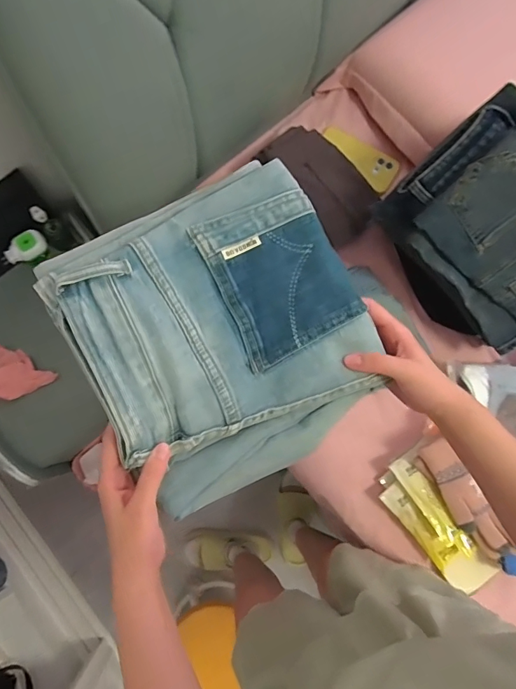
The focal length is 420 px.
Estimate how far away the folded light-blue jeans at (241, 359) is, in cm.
37.4
